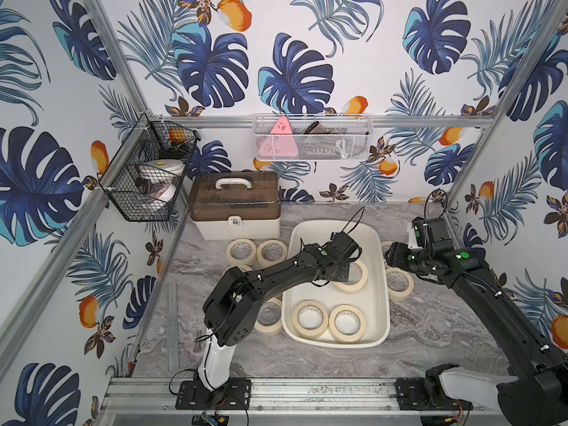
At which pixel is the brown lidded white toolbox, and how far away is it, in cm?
(225, 205), 93.5 cm
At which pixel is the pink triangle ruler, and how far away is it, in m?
(280, 143), 0.888 m
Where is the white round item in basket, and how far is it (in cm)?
(161, 172), 81.0 cm
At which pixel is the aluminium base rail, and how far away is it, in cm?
(291, 398), 76.6 cm
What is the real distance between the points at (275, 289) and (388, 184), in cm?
83.6
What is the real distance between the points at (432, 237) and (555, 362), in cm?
27.5
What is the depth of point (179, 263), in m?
1.038
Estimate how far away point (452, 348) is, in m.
0.845
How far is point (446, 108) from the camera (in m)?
0.935
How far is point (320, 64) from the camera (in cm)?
82.2
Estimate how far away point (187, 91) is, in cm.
88.6
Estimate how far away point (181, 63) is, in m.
0.821
